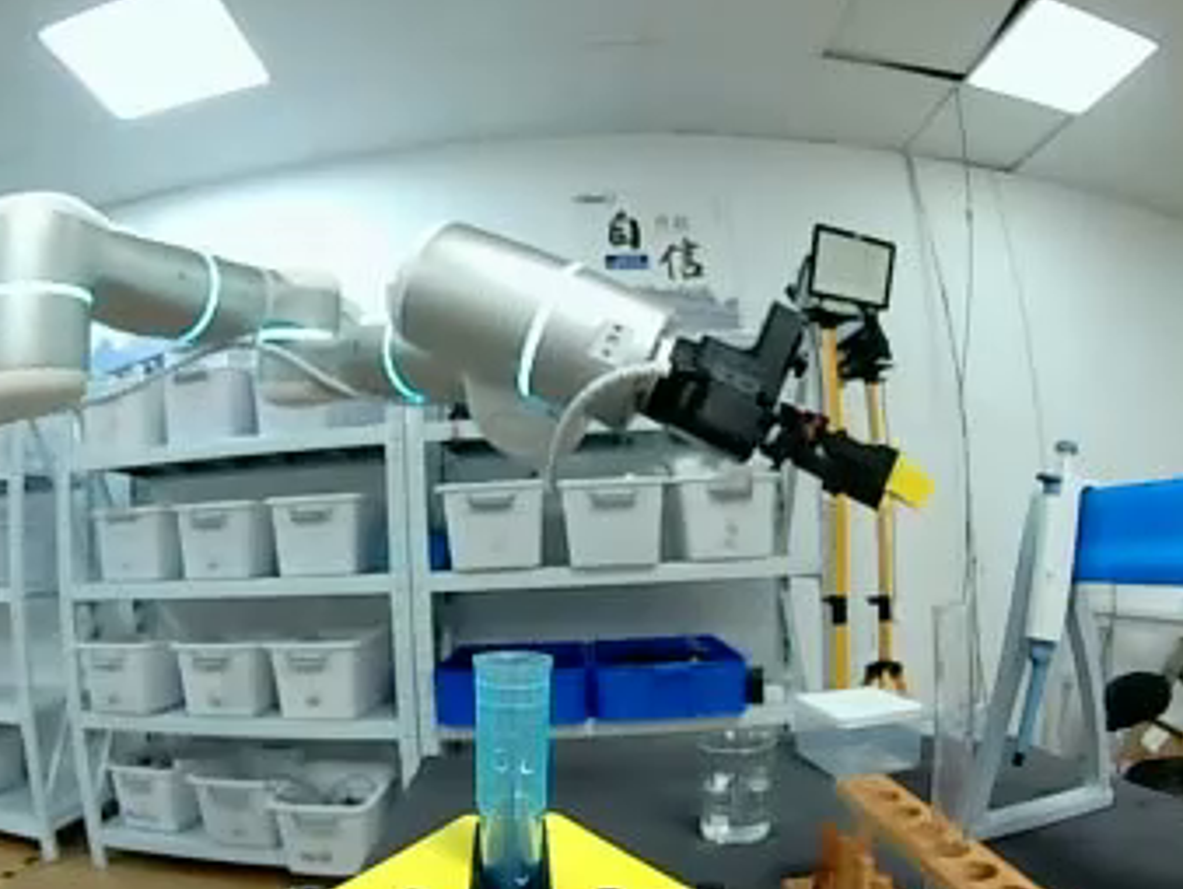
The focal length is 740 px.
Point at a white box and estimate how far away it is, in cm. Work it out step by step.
Position in the image: (488, 516)
Opposite edges: (446, 525), (540, 525)
Span in the image = 540 − 446 = 94 px
True span ≈ 25.4 cm
Distance from the camera = focal length × true span ÷ span in the image = 740 × 25.4 ÷ 94 = 200.0 cm
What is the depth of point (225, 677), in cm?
206.6
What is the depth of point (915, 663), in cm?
244.8
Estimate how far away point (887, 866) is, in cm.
45.9
